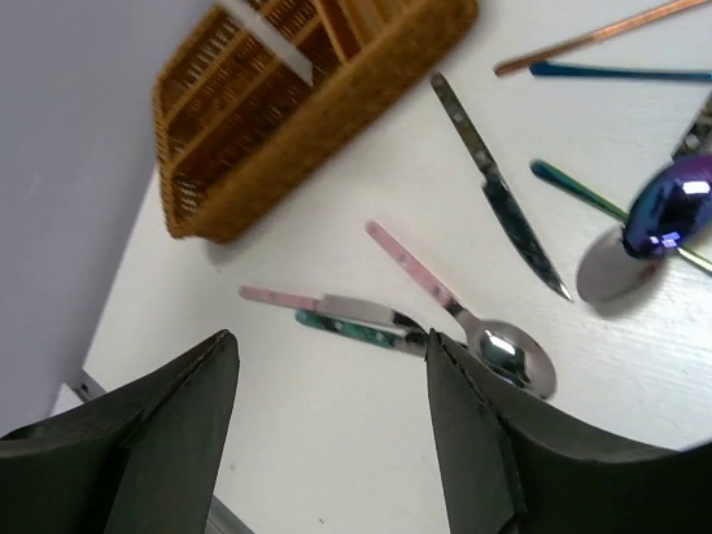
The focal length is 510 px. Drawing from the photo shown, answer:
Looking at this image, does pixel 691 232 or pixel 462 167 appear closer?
pixel 691 232

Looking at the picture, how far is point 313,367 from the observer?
451mm

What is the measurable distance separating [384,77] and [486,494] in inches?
16.37

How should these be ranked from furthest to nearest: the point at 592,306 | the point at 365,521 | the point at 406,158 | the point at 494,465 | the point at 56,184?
the point at 56,184, the point at 406,158, the point at 365,521, the point at 592,306, the point at 494,465

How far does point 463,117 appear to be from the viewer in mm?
417

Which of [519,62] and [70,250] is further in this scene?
[70,250]

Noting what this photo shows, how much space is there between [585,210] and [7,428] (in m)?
0.808

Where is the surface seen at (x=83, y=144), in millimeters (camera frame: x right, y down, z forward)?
(-388, -174, 723)

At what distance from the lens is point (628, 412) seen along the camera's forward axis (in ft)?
0.943

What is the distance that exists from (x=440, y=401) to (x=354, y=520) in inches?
11.77

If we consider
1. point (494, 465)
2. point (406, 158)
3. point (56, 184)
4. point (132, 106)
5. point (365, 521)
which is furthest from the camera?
point (132, 106)

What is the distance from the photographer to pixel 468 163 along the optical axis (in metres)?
0.407

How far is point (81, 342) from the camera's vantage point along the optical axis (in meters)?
0.769

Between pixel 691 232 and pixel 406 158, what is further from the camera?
pixel 406 158

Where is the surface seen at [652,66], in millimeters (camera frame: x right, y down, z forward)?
(195, -131, 336)

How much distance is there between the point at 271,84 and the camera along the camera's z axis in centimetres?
53.8

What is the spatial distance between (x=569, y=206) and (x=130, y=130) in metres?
0.661

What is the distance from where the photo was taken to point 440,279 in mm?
395

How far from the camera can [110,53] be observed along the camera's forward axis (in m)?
0.727

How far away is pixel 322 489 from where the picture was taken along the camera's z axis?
0.407 m

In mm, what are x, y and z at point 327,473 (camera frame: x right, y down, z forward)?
(-23, 169, 409)

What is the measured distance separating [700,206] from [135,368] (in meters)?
0.624

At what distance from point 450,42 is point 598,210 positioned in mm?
208
